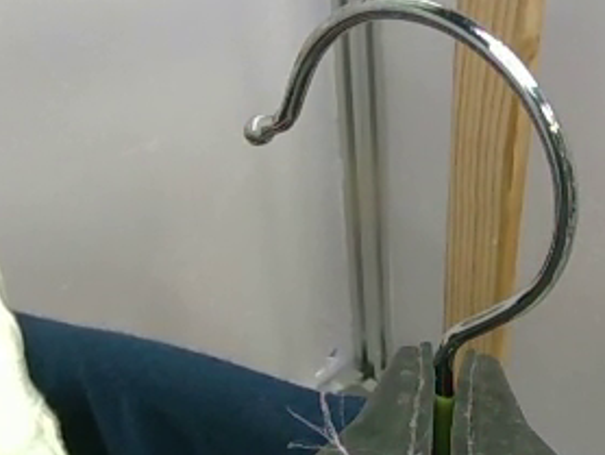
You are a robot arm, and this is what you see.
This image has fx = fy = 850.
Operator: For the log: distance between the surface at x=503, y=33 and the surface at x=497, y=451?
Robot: Taking depth into account, the surface at x=503, y=33 and the surface at x=497, y=451 are 351 mm apart.
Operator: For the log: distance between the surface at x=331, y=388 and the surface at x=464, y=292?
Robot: Taking depth into account, the surface at x=331, y=388 and the surface at x=464, y=292 are 406 mm apart.
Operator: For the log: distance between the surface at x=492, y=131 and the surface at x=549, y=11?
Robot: Taking depth into account, the surface at x=492, y=131 and the surface at x=549, y=11 are 193 mm apart.
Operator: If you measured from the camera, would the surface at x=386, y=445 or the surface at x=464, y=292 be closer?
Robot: Depth-wise, of the surface at x=386, y=445 and the surface at x=464, y=292, the nearer is the surface at x=386, y=445.
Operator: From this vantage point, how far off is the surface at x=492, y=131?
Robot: The surface at x=492, y=131 appears at a camera distance of 449 mm.
